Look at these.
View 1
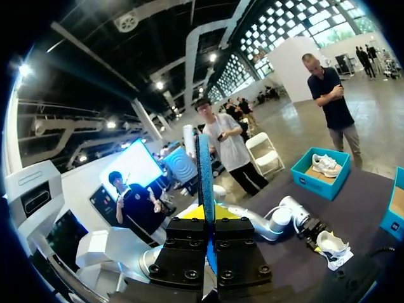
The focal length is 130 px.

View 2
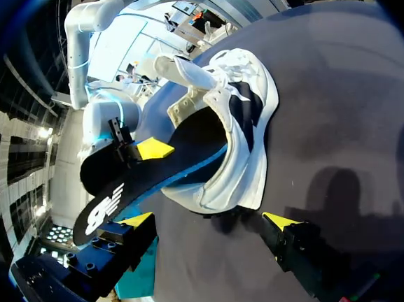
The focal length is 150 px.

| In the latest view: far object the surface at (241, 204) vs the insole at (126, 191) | The surface at (241, 204) |
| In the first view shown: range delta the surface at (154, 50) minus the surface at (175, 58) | -0.96 metres |
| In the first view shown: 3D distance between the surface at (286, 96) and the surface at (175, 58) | 5.62 metres |
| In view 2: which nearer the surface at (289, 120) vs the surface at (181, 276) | The surface at (289, 120) |
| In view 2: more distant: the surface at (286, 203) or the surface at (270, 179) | The surface at (270, 179) |
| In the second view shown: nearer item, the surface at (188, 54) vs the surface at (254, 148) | The surface at (254, 148) |
